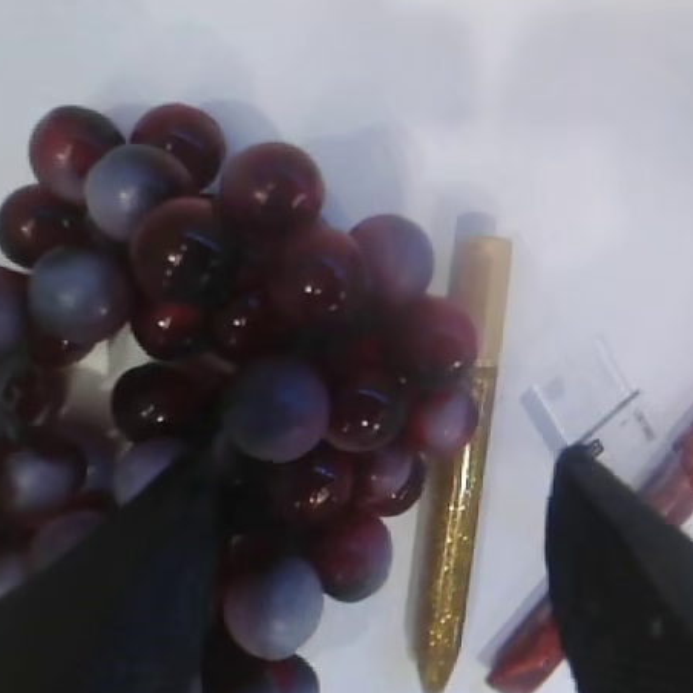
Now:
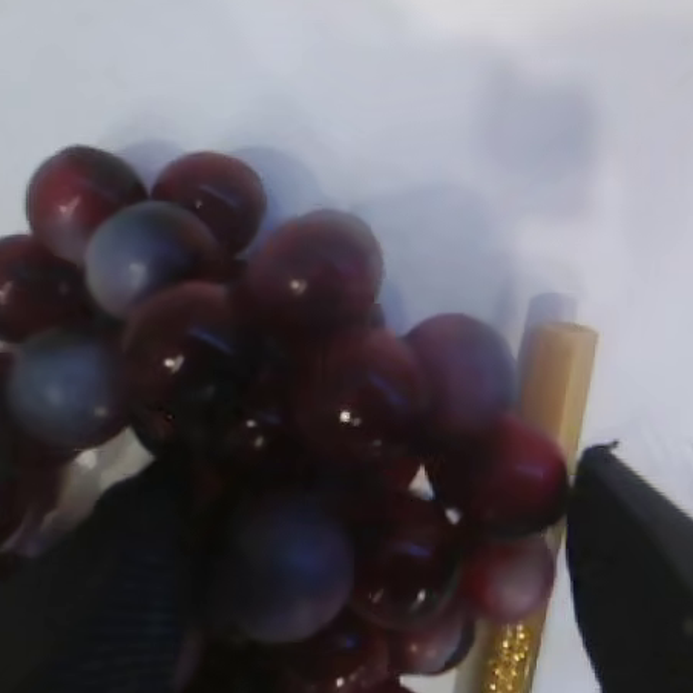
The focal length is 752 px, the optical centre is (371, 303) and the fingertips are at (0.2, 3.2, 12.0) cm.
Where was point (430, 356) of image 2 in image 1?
[369, 246]
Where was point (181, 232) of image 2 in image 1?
[159, 166]
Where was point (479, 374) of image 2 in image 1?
[407, 257]
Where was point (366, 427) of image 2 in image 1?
[325, 295]
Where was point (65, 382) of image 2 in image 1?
[73, 288]
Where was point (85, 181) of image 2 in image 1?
[74, 133]
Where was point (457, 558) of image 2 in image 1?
[401, 402]
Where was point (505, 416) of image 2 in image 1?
[430, 291]
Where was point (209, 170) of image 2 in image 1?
[176, 119]
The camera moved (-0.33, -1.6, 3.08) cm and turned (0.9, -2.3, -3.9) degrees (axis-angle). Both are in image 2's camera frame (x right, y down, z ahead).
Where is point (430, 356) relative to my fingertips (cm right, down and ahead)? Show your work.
In image 1: (369, 246)
Lens distortion: small
Corrected for the turn = (369, 246) rotated by (-0.9, 2.3, 3.9) degrees = (403, 259)
Disparity in y = 259 - 356 = -97 px
Pixels from centre = 259 - 303 = -44 px
Depth = (focal length * move down - pixels from centre * move ahead) / disparity = (752 * (-1.6) - (-44) * 3.08) / (-97) = (-1203.2 - (-135.52)) / (-97) = -1067.68 / (-97) = 11.0 cm
Right of the camera = (x - centre x) * depth / focal length = (430 - 371) * 11.0 / 752 = 0.9 cm
Down from the camera = (y - centre y) * depth / focal length = (356 - 303) * 11.0 / 752 = 0.8 cm
From the fingertips = (right, down, depth) - fingertips = (0.9, 0.8, 11.0) - (0.2, 3.2, 12.0) = (0.7, -2.4, -1.0) cm
Between the fingers? no
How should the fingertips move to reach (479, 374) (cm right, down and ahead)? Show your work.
In image 1: (407, 257)
Lens distortion: small
Corrected for the turn = (407, 257) rotated by (-0.9, 2.3, 3.9) degrees = (440, 272)
Disparity in y = 272 - 374 = -102 px
Pixels from centre = 272 - 303 = -31 px
Depth = (focal length * move down - pixels from centre * move ahead) / disparity = (752 * (-1.6) - (-31) * 3.08) / (-102) = (-1203.2 - (-95.48)) / (-102) = -1107.72 / (-102) = 10.9 cm
Right of the camera = (x - centre x) * depth / focal length = (479 - 371) * 10.9 / 752 = 1.6 cm
Down from the camera = (y - centre y) * depth / focal length = (374 - 303) * 10.9 / 752 = 1.0 cm
From the fingertips = (right, down, depth) - fingertips = (1.6, 1.0, 10.9) - (0.2, 3.2, 12.0) = (1.4, -2.2, -1.1) cm
Between the fingers? no
